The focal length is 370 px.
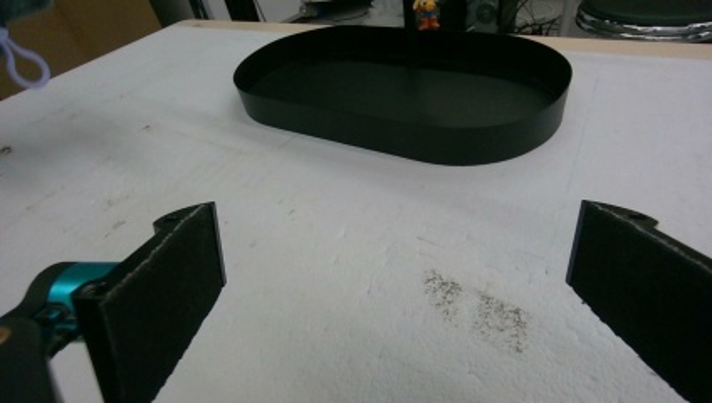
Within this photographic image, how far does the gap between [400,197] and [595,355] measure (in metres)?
0.126

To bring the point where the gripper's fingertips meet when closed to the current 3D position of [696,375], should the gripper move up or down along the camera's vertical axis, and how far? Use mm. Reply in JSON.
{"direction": "down", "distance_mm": 24}

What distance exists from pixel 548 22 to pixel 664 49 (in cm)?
182.4

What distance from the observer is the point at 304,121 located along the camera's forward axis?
291 millimetres

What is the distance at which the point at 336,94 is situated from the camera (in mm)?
344

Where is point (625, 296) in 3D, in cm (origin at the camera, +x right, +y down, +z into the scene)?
(5.8, 2.1, 7.8)

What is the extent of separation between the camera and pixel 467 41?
332mm

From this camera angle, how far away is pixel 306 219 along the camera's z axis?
0.749 ft

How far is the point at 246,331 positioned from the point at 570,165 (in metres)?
0.212

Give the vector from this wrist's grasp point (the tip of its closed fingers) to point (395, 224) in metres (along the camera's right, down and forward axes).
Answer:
(0.014, 0.007, 0.101)

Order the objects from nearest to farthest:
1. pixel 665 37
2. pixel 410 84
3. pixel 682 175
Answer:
pixel 682 175, pixel 410 84, pixel 665 37

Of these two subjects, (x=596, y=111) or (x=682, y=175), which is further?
(x=596, y=111)

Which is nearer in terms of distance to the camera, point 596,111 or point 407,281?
point 407,281

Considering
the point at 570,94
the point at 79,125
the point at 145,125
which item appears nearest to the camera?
the point at 570,94

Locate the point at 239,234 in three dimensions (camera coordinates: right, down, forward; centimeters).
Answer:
(-7.3, 2.1, 22.8)

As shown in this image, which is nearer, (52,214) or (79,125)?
(52,214)

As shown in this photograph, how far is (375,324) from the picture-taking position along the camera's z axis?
0.169 metres

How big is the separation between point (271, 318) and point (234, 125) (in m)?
0.211

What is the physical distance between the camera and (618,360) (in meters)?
0.142

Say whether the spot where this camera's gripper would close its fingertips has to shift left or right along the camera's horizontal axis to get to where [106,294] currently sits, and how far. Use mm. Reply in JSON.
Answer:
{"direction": "left", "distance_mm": 46}

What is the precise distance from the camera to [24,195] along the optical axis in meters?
0.303

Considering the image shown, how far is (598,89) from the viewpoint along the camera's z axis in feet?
0.931

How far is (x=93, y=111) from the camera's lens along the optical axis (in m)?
0.412

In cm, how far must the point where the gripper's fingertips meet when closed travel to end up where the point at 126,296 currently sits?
7.2

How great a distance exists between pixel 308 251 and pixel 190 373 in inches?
3.23

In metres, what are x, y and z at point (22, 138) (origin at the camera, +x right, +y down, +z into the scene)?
(-0.357, -0.067, 0.389)

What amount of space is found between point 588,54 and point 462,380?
323 millimetres
